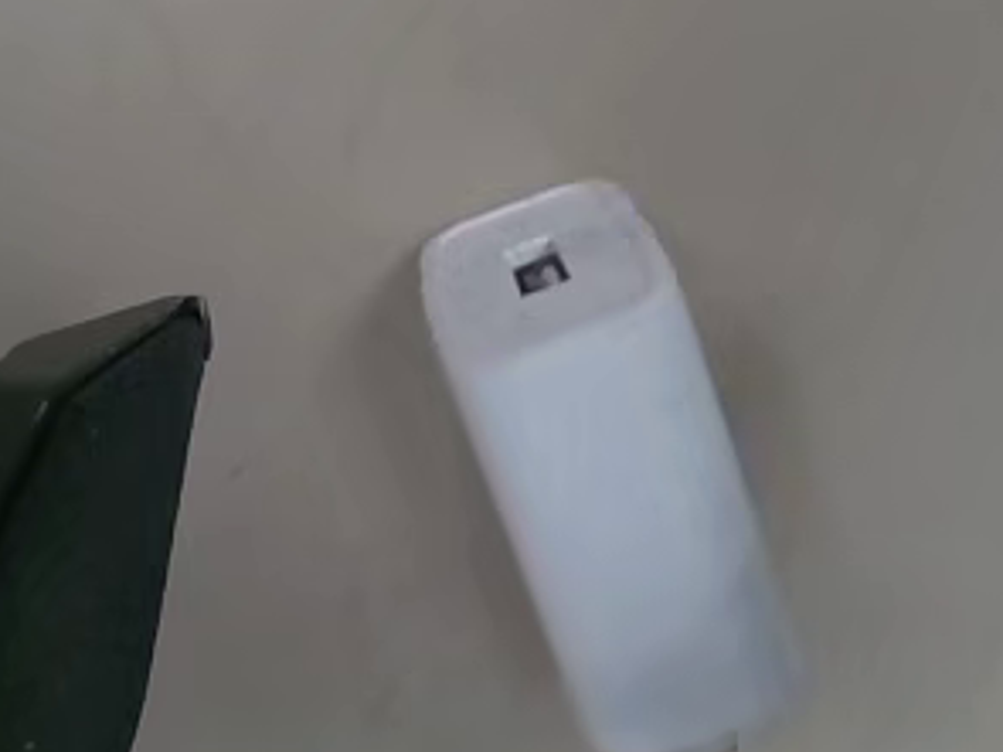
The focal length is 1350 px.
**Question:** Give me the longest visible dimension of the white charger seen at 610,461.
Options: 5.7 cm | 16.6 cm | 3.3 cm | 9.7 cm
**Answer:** 5.7 cm

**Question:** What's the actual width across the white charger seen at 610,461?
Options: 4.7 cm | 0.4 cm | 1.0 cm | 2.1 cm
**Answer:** 2.1 cm

